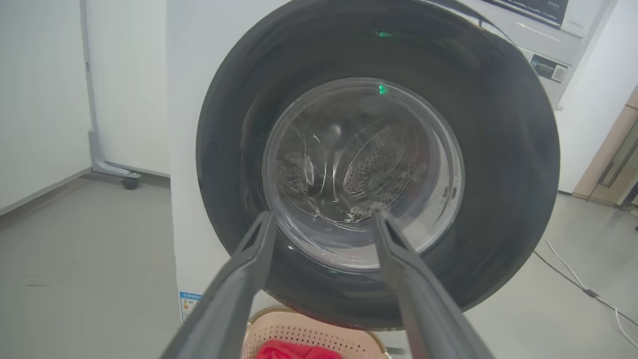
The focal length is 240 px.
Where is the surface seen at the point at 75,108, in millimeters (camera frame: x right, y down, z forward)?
(-879, -298, 838)

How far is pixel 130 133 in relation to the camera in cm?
93.9

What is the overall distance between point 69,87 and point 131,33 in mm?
287

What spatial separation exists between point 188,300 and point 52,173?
0.791m

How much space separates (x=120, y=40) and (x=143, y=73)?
4.81 inches

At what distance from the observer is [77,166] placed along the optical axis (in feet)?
2.983

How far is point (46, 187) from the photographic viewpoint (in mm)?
796

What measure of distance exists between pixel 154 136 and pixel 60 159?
0.318m

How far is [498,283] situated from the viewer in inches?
12.13

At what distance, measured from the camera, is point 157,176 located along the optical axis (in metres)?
1.012

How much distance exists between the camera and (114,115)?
0.914 metres

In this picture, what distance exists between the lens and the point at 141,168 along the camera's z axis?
1000mm

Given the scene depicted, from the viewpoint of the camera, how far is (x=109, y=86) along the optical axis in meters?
0.867

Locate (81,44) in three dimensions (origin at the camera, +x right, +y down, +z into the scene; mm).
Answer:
(-818, -508, 789)

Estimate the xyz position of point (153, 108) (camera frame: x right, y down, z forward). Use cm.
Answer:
(-62.1, -30.9, 89.7)

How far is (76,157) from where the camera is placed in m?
0.896

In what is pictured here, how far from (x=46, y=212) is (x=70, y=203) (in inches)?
2.56
